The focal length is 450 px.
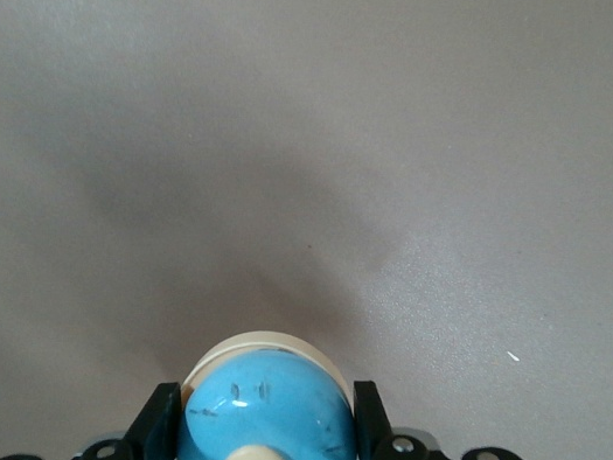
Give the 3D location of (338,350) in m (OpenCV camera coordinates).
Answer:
(0.014, 0.055, 0.204)

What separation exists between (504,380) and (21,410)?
0.732ft

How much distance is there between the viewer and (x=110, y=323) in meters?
0.204

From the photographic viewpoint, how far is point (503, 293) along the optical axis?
203 mm

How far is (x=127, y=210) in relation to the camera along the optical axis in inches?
7.97

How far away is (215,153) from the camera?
20.2 cm

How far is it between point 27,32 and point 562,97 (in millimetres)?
241

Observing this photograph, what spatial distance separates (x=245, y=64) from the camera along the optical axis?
20.1cm

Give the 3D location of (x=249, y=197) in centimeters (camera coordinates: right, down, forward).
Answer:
(-2.6, -1.4, 20.2)

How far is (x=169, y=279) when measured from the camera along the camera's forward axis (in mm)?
203

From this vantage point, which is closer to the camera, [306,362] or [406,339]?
[306,362]

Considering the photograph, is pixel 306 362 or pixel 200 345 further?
pixel 200 345

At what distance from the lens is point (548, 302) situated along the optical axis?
0.665 feet

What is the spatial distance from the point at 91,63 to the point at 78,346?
129 mm

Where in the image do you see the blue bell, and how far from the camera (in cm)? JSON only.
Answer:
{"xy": [266, 426], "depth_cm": 13.1}

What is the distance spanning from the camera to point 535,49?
20.0 cm

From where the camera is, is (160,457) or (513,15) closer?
(160,457)

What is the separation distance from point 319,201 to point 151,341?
10.0 centimetres
